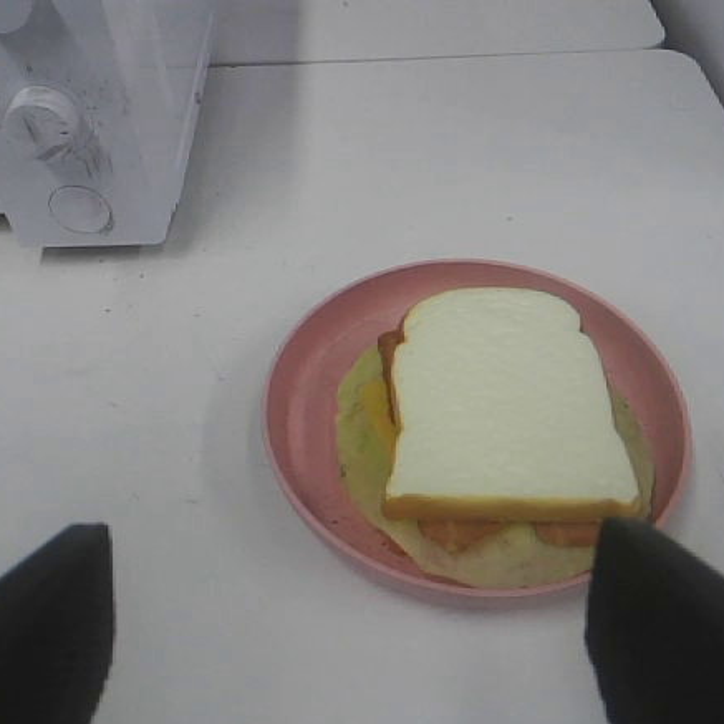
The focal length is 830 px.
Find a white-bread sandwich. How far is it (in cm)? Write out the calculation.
Location: (507, 438)
Endpoints: (393, 404), (610, 404)
Apparent span = 610 - 393 = 217 px
Actual span ~ 10.1 cm
Depth = focal length * actual span / apparent span = 830 * 10.1 / 217 = 38.6 cm
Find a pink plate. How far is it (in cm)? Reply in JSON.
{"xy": [320, 352], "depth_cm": 46.5}
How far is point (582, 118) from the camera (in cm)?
63.1
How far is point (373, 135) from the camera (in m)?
0.625
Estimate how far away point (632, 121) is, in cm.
62.8
